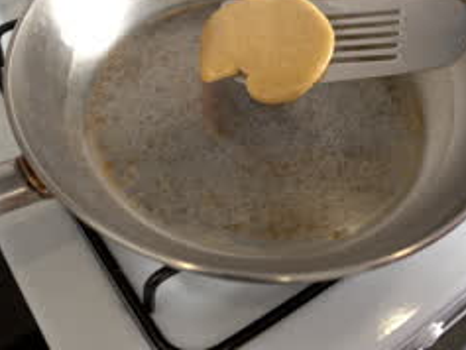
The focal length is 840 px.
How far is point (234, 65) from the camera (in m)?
0.454
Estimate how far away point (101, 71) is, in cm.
48.9
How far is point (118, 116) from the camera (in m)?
0.467
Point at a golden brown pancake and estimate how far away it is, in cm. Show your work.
Position in the image: (268, 46)
Edges: (201, 44), (333, 46)
Apparent size = sqrt((333 - 201)^2 + (46 - 44)^2) = 132 px
Physical size ≈ 7.1 cm
Depth = focal length * physical size / apparent size = 840 * 7.1 / 132 = 45.2 cm
